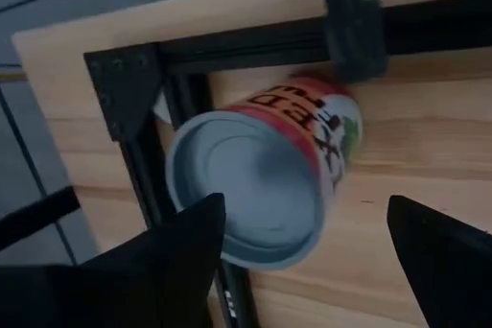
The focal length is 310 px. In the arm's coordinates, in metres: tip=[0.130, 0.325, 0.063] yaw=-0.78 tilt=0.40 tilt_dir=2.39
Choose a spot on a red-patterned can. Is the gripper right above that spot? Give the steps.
Red-patterned can: pixel (262, 151)
Going straight down, the gripper lands at: (314, 213)
Gap right in the picture: about -0.020 m
Gap up in the picture: about 0.021 m
Picture right, in the arm's axes = (cos(yaw), sin(yaw)) = (cos(-0.78), sin(-0.78)) = (0.711, -0.703)
Picture up, in the arm's axes = (-sin(yaw), cos(yaw)) = (0.703, 0.711)
Move = gap right * picture right + gap up * picture up = -0.020 * (0.711, -0.703) + 0.021 * (0.703, 0.711) = (0.001, 0.029) m
Target = tip + move = (0.130, 0.325) + (0.001, 0.029) = (0.131, 0.354) m
Distance to move = sqrt(0.001^2 + 0.029^2) = 0.029 m
Lined up (within 0.02 m)? 0.029 >= 0.02, so no
